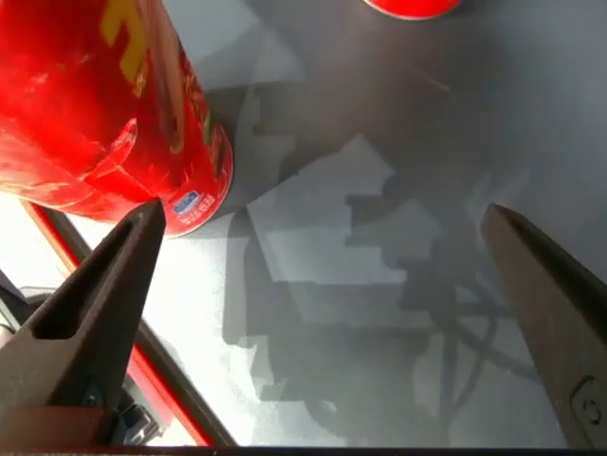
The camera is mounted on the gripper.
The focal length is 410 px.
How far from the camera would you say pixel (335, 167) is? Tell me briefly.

The range from the camera to pixel (335, 167) is 211 mm.

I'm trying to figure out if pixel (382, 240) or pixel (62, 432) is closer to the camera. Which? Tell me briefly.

Comparing pixel (382, 240) and pixel (62, 432), the smaller distance from the camera belongs to pixel (62, 432).

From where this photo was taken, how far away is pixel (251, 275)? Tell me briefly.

Pixel (251, 275) is at a depth of 203 mm.

